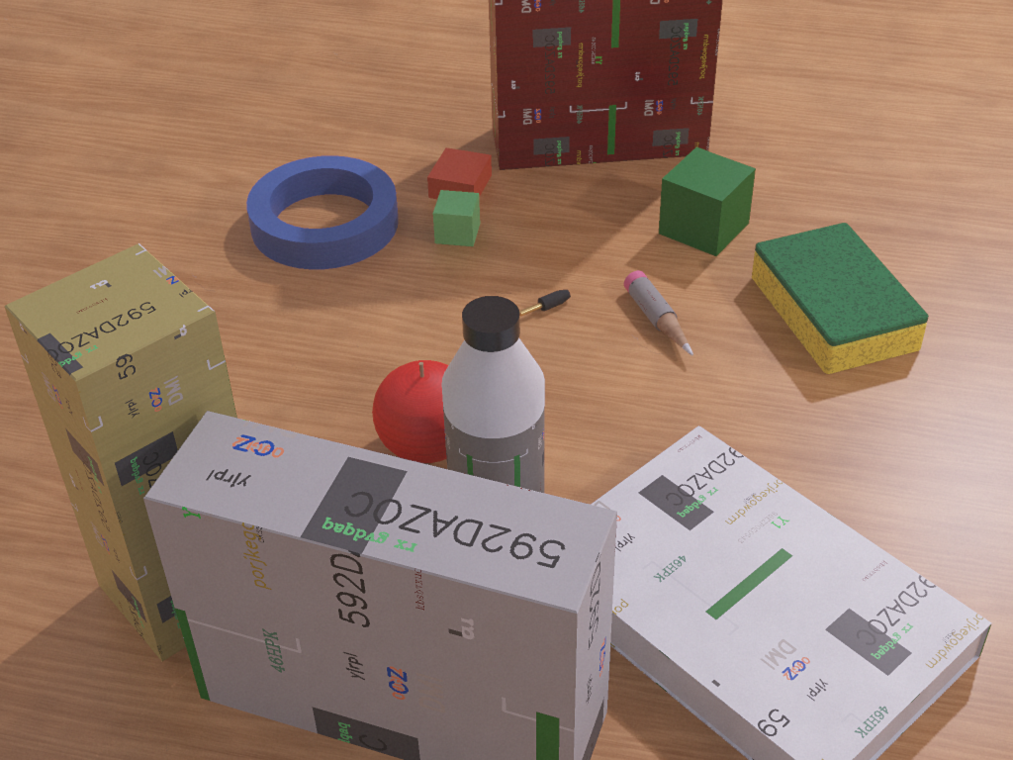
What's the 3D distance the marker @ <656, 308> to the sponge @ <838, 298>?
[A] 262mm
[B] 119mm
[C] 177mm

B

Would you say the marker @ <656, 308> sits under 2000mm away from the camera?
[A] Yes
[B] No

A

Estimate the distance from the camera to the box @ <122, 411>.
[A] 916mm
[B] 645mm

B

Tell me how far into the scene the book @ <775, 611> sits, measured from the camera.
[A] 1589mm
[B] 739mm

B

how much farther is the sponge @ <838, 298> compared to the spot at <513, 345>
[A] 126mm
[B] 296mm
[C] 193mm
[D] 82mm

C

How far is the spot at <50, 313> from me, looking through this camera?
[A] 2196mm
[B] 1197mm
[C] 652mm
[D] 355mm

C

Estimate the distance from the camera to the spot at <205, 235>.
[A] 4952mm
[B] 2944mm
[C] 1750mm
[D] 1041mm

D

